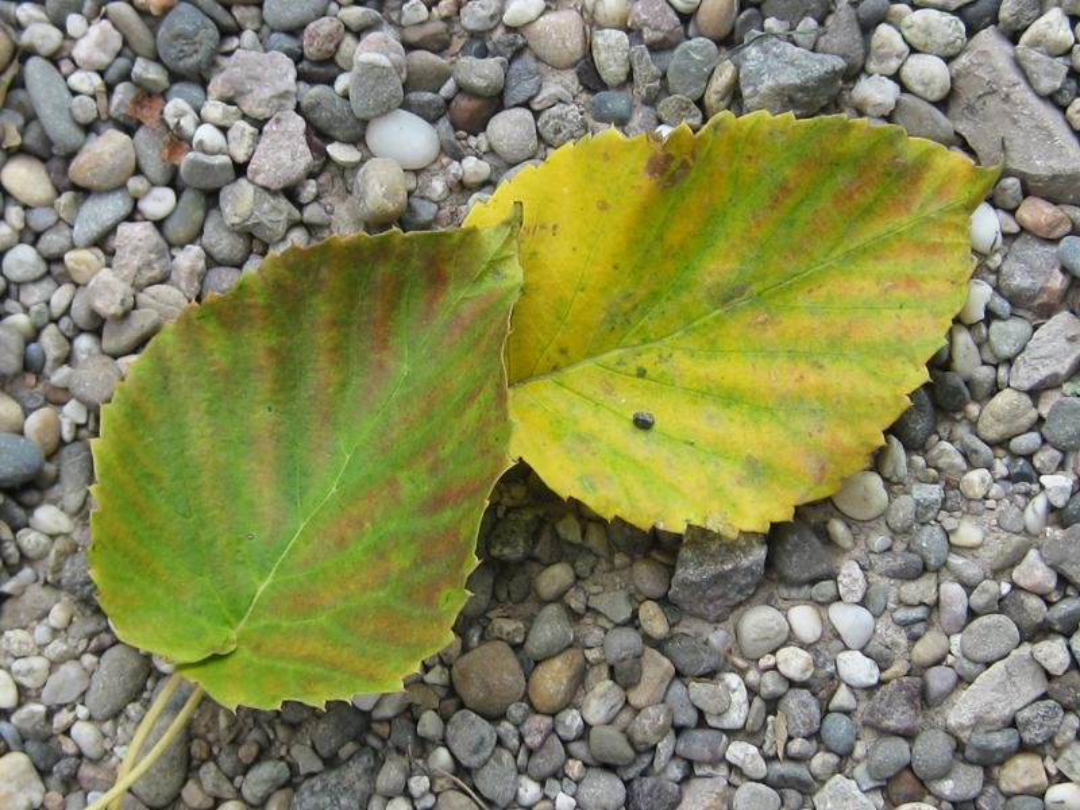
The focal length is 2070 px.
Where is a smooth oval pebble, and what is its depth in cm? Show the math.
Pixel: (402, 139)
Opposite edges: (367, 127), (438, 150)
Size in pixels = sqrt((438 - 367)^2 + (150 - 127)^2) = 75 px
Physical size ≈ 1.4 cm
Distance = focal length * physical size / size in pixels = 2070 * 1.4 / 75 = 38.6 cm
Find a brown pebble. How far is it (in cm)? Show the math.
Pixel: (489, 679)
Opposite edges: (485, 716), (492, 641)
Size in pixels = sqrt((492 - 485)^2 + (716 - 641)^2) = 75 px
Physical size ≈ 1.4 cm
Distance = focal length * physical size / size in pixels = 2070 * 1.4 / 75 = 38.6 cm
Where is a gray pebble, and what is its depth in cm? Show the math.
Pixel: (53, 104)
Opposite edges: (33, 57), (73, 153)
Size in pixels = sqrt((73 - 33)^2 + (153 - 57)^2) = 104 px
Physical size ≈ 2.0 cm
Distance = focal length * physical size / size in pixels = 2070 * 2.0 / 104 = 39.8 cm
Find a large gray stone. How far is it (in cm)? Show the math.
Pixel: (787, 77)
Opposite edges: (739, 70), (839, 84)
Size in pixels = sqrt((839 - 739)^2 + (84 - 70)^2) = 101 px
Physical size ≈ 1.9 cm
Distance = focal length * physical size / size in pixels = 2070 * 1.9 / 101 = 38.9 cm
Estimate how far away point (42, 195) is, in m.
0.404
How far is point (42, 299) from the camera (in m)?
0.402
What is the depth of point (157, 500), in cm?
36.2
